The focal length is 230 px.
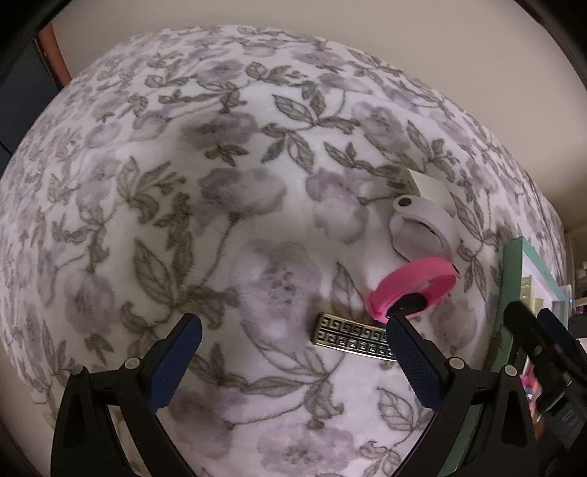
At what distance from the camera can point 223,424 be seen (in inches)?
4.64

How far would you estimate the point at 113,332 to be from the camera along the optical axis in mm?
123

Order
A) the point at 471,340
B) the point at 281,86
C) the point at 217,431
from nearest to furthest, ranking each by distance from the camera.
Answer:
the point at 217,431 < the point at 471,340 < the point at 281,86

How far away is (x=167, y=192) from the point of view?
15.6cm

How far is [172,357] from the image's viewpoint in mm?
76

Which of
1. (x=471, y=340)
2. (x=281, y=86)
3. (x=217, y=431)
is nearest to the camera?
(x=217, y=431)

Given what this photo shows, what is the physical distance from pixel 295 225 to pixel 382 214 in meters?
0.072

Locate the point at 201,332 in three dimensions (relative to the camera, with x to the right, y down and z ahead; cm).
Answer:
(-4.8, 4.2, 10.7)

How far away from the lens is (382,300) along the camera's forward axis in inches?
4.90

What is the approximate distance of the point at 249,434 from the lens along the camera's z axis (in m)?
0.118

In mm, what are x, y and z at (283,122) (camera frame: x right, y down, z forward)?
(-9, -120, 184)

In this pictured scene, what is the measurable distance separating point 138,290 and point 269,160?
0.467 feet

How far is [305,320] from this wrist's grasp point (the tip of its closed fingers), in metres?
0.018

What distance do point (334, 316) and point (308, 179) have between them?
0.104 meters

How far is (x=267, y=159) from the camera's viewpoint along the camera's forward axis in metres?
0.171

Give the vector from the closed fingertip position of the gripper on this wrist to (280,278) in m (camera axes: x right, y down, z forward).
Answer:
(-0.008, -0.017, 0.018)

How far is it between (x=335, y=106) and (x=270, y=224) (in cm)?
15.1

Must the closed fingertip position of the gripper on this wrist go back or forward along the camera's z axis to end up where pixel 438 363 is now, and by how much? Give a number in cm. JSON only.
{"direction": "back", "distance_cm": 6.6}

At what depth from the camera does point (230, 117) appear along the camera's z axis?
181mm

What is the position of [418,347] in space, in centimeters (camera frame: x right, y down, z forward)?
(5.2, 3.9, 7.7)

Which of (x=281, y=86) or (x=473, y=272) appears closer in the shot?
(x=473, y=272)

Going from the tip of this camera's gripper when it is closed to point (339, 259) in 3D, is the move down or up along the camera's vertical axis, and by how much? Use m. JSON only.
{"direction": "up", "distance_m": 0.030}

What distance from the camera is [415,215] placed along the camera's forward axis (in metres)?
0.129

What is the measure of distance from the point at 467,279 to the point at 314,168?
173 millimetres

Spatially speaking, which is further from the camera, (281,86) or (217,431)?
(281,86)

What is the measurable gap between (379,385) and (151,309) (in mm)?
173
